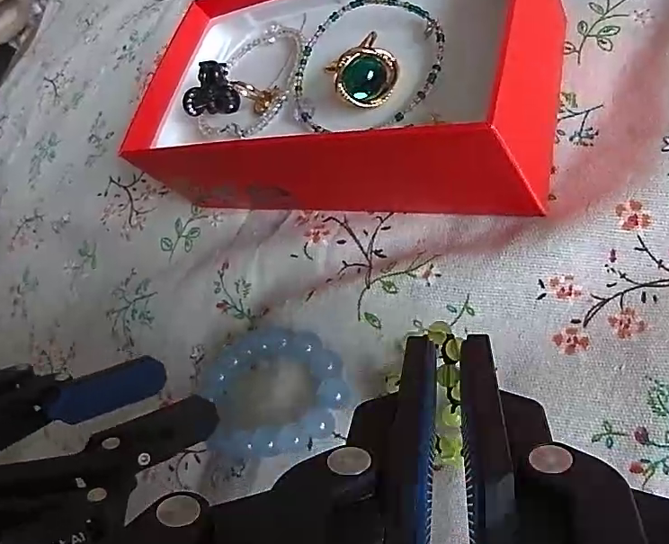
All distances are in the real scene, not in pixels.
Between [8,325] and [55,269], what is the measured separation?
0.064 m

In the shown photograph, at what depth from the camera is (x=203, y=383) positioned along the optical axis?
239mm

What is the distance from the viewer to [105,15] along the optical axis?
0.443m

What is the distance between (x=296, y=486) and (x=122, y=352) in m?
0.218

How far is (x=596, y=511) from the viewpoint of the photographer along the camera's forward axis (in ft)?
0.216

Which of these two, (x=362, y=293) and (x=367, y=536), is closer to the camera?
(x=367, y=536)

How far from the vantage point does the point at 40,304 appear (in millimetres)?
328

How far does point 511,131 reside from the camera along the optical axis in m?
0.144

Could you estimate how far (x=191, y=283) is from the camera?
258 mm

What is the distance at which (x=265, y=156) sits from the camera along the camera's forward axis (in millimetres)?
189

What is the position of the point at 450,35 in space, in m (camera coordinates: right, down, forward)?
(0.038, -0.081, 0.176)

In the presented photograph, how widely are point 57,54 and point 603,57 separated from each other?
499 millimetres

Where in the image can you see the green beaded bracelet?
(448,370)

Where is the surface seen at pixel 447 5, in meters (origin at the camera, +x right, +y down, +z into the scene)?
(0.038, -0.095, 0.180)

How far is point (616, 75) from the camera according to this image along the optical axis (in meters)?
0.180

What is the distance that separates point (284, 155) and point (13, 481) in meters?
0.145

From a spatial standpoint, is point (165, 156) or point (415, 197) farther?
point (165, 156)

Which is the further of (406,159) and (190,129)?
(190,129)
